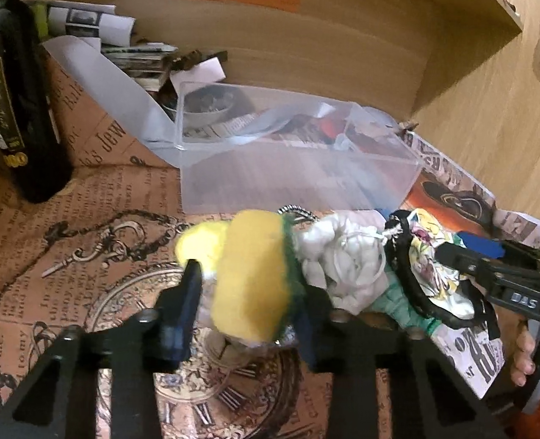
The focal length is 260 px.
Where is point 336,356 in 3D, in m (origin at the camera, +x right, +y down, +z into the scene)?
(0.020, 0.040, 0.068)

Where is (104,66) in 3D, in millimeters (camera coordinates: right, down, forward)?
(-177, -166, 204)

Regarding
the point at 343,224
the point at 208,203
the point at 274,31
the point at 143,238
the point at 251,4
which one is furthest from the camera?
the point at 274,31

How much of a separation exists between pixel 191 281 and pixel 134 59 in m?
0.268

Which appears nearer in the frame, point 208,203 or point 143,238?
point 143,238

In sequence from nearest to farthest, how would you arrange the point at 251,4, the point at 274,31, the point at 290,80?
the point at 251,4
the point at 274,31
the point at 290,80

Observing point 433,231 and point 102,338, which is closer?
point 102,338

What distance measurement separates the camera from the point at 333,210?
0.877 feet

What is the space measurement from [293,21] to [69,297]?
458mm

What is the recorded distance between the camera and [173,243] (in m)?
0.197

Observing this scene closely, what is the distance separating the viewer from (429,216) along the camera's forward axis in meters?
0.208

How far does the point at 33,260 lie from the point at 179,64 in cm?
29.5

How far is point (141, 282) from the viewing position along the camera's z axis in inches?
6.45

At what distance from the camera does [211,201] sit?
0.712ft

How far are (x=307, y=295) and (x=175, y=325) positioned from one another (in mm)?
49

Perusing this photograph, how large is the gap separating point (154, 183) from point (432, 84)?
0.556 meters

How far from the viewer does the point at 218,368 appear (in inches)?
5.09

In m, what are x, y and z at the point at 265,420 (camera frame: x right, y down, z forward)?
(0.001, 0.110, 0.112)

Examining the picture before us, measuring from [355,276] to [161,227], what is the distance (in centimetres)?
15.6

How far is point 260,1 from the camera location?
29.7 cm

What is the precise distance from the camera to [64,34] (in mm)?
162

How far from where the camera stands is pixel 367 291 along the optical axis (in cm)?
14.0

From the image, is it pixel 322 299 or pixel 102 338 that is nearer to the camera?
pixel 102 338
